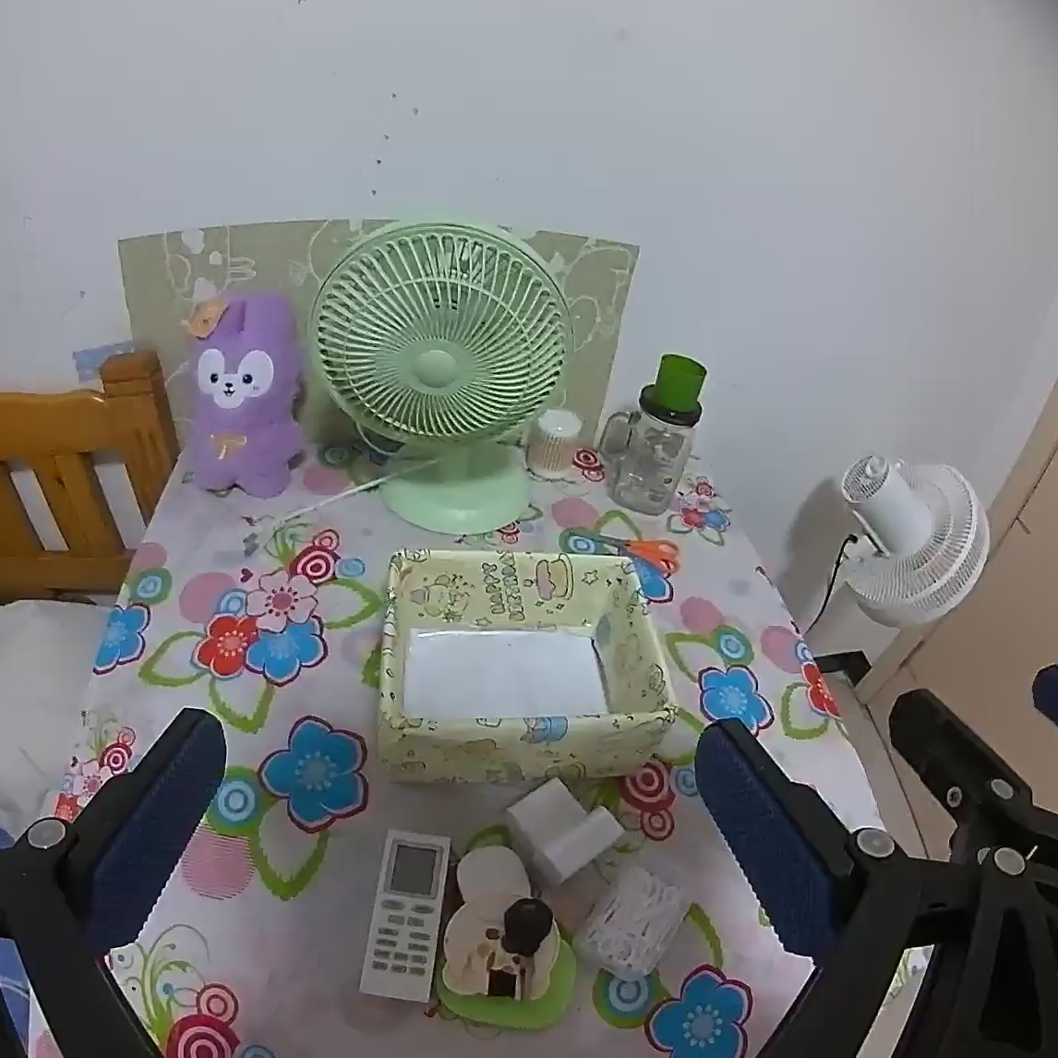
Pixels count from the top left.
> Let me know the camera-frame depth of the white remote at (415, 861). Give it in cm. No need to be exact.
34
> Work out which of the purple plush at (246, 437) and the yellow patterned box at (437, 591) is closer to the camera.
yellow patterned box
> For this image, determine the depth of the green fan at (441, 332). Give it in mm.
405
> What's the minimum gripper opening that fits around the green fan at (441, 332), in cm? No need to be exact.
21
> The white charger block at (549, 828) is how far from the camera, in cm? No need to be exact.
36
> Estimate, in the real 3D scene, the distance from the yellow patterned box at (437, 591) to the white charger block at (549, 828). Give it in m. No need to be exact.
0.21
